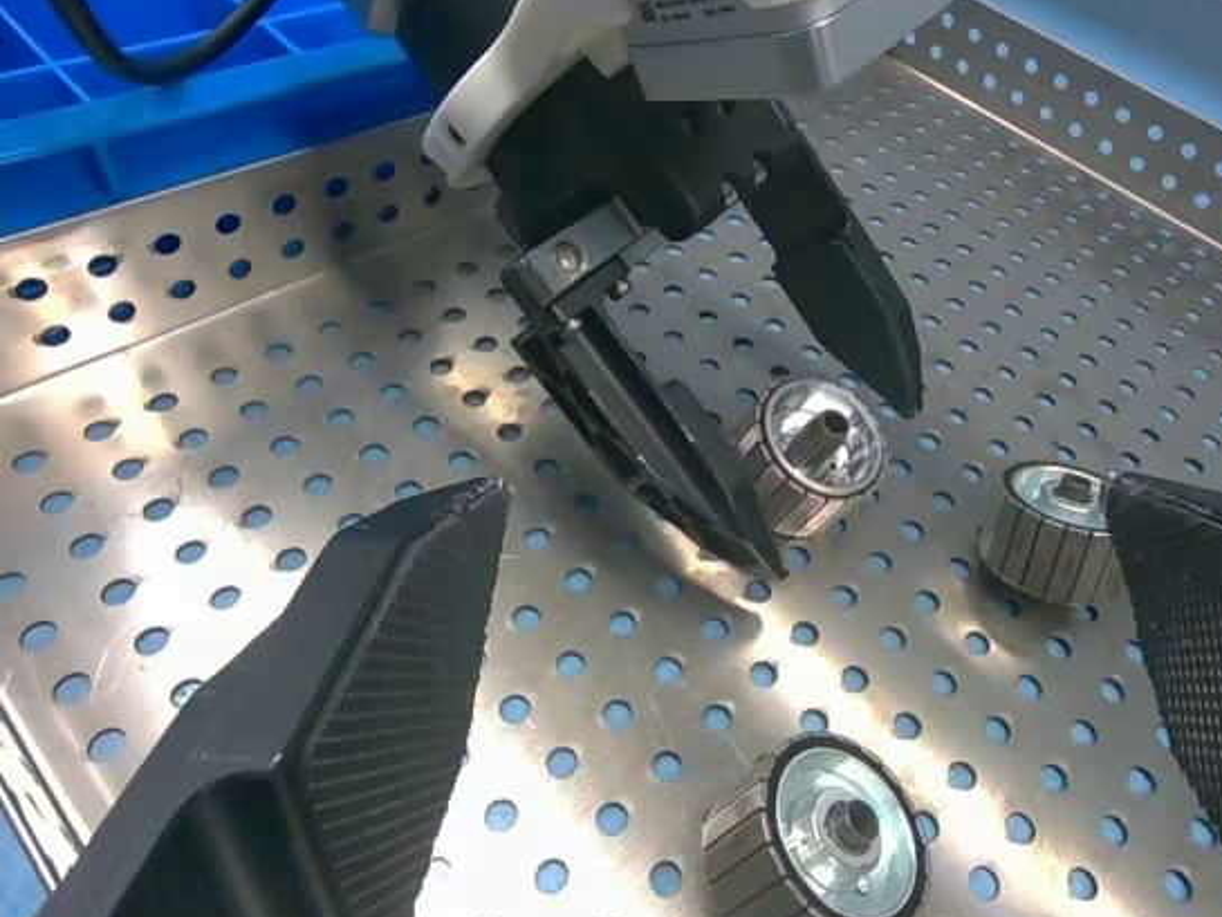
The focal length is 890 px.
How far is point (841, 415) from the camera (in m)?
0.230
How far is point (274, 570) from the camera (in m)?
0.200
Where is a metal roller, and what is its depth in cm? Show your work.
Location: (1043, 534)
Edges: (1051, 465), (1051, 599)
Size in the image = 599 - 465 = 134 px
Actual size ≈ 3.5 cm
Depth = focal length · actual size / size in the image = 890 · 3.5 / 134 = 23.2 cm
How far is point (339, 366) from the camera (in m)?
0.243
